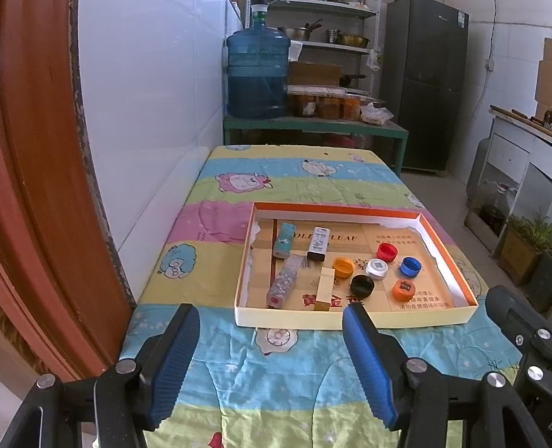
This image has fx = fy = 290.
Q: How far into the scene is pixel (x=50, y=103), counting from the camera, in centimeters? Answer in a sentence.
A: The z-distance from the camera to pixel (x=50, y=103) is 15.1 centimeters.
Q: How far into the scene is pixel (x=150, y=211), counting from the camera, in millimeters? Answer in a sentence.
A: Measured from the camera, pixel (x=150, y=211) is 371 millimeters away.
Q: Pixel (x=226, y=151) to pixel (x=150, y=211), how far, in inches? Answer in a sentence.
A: distance from pixel (x=226, y=151) to pixel (x=150, y=211) is roughly 18.4 inches
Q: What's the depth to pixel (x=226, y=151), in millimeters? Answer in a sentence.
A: The distance from the camera to pixel (x=226, y=151) is 798 millimeters.
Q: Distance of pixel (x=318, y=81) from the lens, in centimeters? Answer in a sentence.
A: The depth of pixel (x=318, y=81) is 118.1 centimeters.
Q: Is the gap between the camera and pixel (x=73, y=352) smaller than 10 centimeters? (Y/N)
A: N
